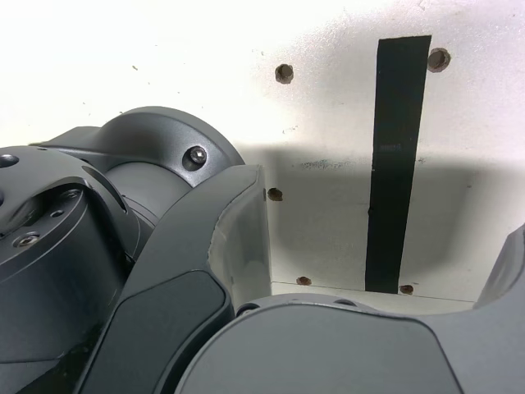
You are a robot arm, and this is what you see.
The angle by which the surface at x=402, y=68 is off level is 0 degrees.
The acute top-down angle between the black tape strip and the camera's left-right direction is 83 degrees.
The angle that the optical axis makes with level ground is 55 degrees.
